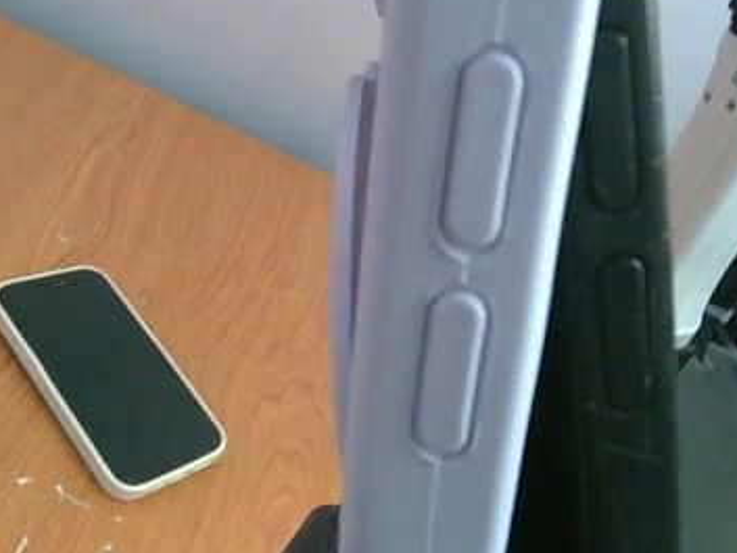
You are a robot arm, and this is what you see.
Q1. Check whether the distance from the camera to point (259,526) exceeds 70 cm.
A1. No.

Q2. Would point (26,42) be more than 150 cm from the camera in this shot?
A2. No.

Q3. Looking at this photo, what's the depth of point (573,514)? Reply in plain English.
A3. I'd say 6.0 cm.

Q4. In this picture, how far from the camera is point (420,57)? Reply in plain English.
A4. Somewhere near 4.7 cm.

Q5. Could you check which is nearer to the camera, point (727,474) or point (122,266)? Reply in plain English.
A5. Point (122,266) is closer to the camera.

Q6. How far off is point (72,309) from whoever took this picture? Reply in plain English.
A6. Looks like 47.9 cm.

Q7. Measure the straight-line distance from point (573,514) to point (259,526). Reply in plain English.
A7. My estimate is 41.3 cm.

